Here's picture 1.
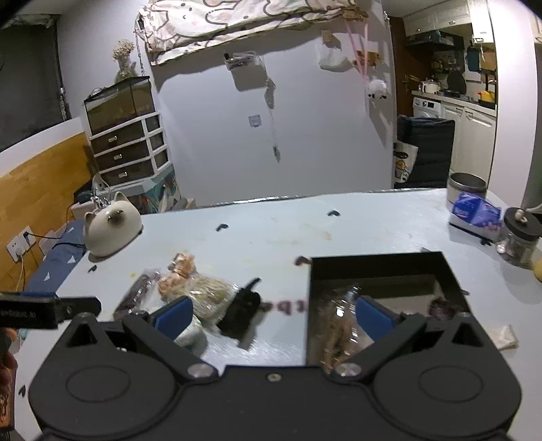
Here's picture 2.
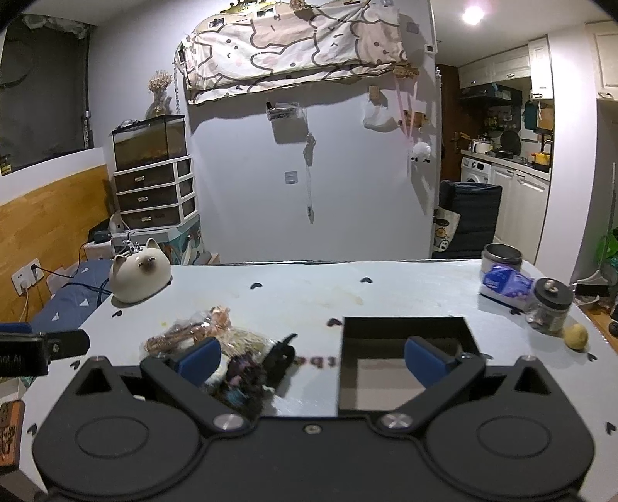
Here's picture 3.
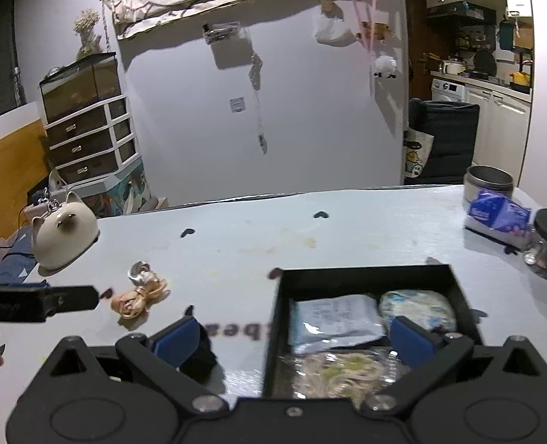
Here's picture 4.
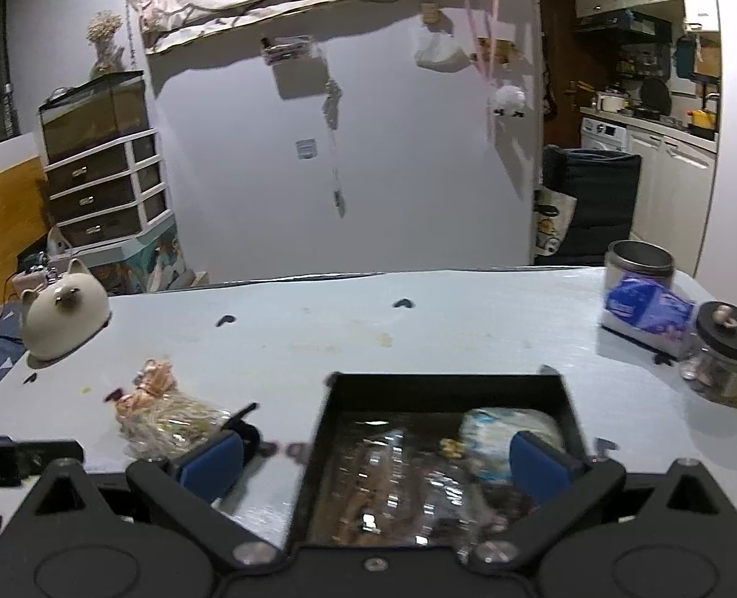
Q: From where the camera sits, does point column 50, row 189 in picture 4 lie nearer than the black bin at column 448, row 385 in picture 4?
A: no
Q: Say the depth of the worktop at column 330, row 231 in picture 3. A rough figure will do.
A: about 50 cm
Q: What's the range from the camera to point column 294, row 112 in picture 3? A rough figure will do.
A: about 111 cm
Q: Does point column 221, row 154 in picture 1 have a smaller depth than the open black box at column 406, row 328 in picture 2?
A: no
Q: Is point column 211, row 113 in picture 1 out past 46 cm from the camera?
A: yes
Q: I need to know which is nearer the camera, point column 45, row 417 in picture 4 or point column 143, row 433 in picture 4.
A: point column 143, row 433 in picture 4
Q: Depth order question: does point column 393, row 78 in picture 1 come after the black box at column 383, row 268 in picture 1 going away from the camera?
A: yes
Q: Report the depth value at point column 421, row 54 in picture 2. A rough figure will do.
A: about 93 cm
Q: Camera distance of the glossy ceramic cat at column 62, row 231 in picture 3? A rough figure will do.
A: about 51 cm
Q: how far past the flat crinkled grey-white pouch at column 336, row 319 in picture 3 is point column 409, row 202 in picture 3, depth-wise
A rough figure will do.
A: about 25 cm
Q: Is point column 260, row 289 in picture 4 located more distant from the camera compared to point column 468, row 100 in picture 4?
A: no
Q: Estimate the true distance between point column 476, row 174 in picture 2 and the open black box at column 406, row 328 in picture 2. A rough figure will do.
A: about 282 cm
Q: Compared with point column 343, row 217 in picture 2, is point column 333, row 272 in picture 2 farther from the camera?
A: no
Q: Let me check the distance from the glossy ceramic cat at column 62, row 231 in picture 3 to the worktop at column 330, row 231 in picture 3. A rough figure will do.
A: about 54 cm
